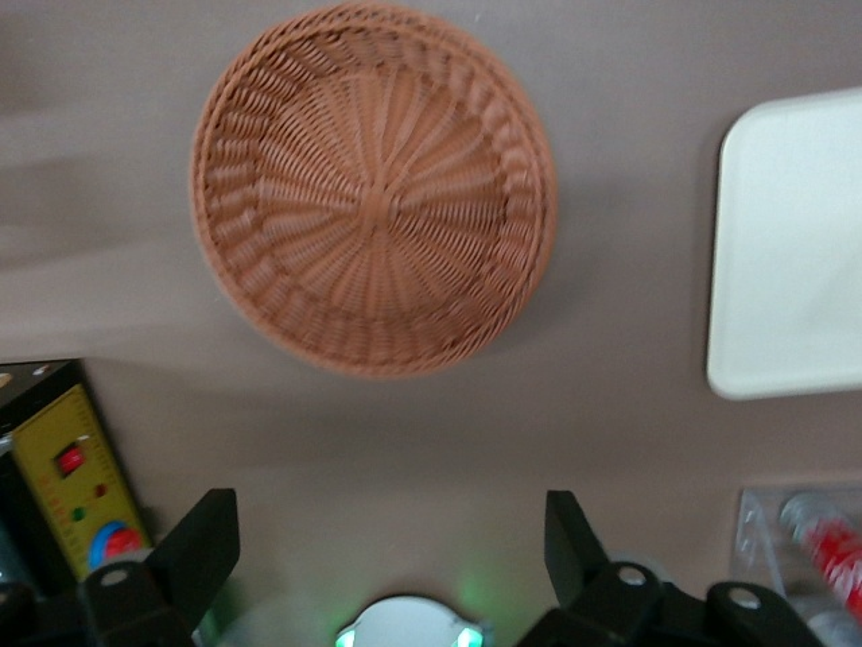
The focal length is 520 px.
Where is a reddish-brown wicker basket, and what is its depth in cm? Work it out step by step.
Location: (375, 182)
Endpoints: (193, 190), (555, 190)
Apparent size = 555 - 193 = 362 px
Physical size ≈ 28.6 cm
Depth = focal length · physical size / apparent size = 520 · 28.6 / 362 = 41.1 cm
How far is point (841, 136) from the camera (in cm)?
41.5
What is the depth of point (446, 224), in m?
0.455
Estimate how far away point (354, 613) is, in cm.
68.6
